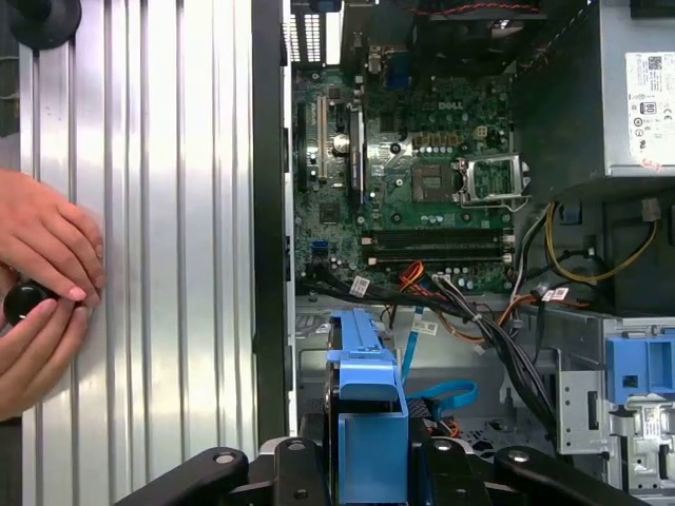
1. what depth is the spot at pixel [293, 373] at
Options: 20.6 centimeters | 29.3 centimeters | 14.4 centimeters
29.3 centimeters
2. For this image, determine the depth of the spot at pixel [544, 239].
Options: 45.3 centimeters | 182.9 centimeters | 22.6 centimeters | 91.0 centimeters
45.3 centimeters
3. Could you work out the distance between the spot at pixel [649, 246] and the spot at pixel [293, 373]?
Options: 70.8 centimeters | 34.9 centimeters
34.9 centimeters
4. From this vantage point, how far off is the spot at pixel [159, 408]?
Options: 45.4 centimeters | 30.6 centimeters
45.4 centimeters
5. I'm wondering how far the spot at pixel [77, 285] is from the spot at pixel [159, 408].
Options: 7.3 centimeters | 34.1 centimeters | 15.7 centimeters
15.7 centimeters
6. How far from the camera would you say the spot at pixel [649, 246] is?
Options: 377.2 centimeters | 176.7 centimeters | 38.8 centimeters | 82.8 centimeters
38.8 centimeters
